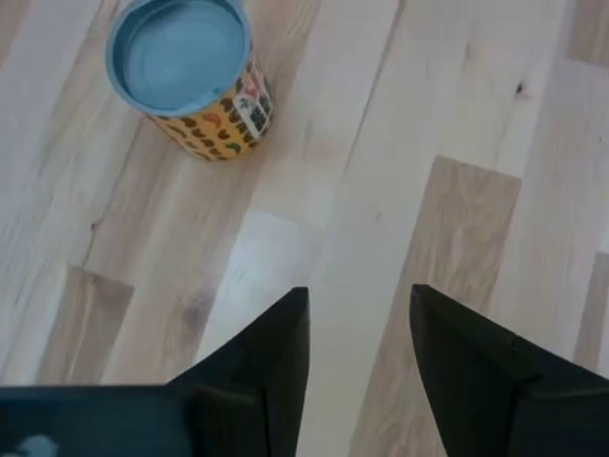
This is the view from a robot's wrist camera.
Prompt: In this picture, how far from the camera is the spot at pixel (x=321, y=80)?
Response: Approximately 23.3 centimetres.

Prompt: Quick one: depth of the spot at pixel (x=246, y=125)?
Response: Approximately 20.6 centimetres.

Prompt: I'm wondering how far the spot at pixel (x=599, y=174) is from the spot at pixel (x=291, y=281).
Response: Approximately 17.0 centimetres.

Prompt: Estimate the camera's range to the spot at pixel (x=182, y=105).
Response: Approximately 17.9 centimetres.

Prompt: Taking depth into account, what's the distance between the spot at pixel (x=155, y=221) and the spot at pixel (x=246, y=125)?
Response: Approximately 7.5 centimetres.

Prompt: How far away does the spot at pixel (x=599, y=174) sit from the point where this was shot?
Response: Approximately 20.7 centimetres.

